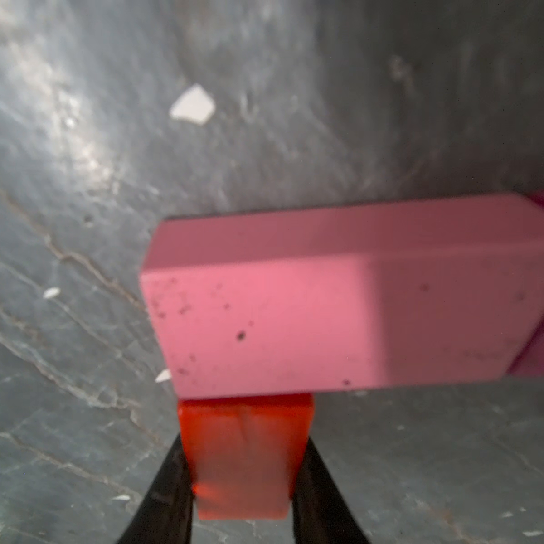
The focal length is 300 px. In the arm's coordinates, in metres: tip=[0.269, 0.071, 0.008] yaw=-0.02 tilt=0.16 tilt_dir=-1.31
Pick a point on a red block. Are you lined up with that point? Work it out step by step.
Red block: at (241, 476)
Spot straight below the gripper: (248, 446)
Error right in the image ≈ -0.002 m
Error up in the image ≈ 0.008 m (measured parallel to the ground, though from here the point appears below the landing spot)
Image right, in the arm's axes = (cos(yaw), sin(yaw)) = (cos(-0.02), sin(-0.02)) = (1.000, -0.020)
Image up, in the arm's axes = (-sin(yaw), cos(yaw)) = (0.020, 1.000)
Move = error right × image right + error up × image up = -0.002 × (1.000, -0.020) + 0.008 × (0.020, 1.000) = (-0.002, 0.008) m
Target = tip + move = (0.269, 0.071) + (-0.002, 0.008) = (0.267, 0.079) m
Distance to move = √((-0.002)² + 0.008²) = 0.008 m
Lined up (within 0.02 m)? 0.008 < 0.02, so yes
